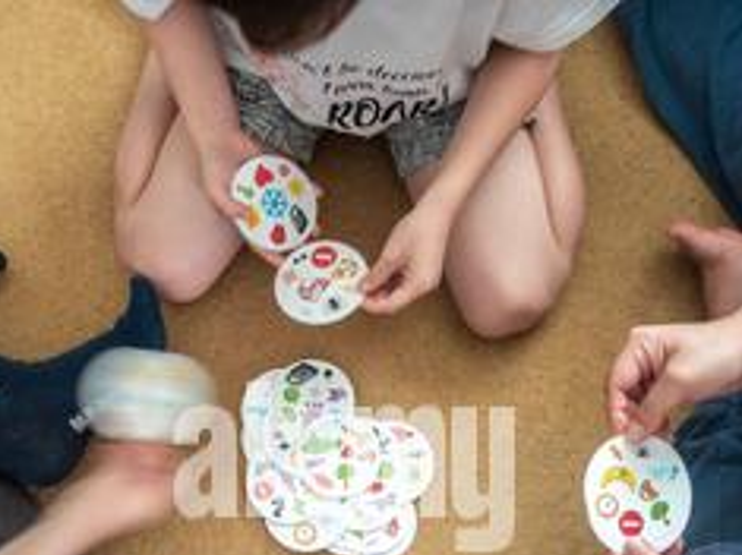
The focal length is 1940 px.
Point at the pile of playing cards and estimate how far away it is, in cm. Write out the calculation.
Location: (329, 468)
Endpoints: (254, 383), (405, 553)
Span in pixels = √((405 − 254)² + (553 − 383)²) = 227 px
Real span ≈ 18.0 cm
Distance from the camera = focal length × real span ÷ span in pixels = 1940 × 18.0 ÷ 227 = 153.8 cm
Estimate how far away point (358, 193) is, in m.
1.587
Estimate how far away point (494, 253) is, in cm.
151.6
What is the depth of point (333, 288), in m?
1.545
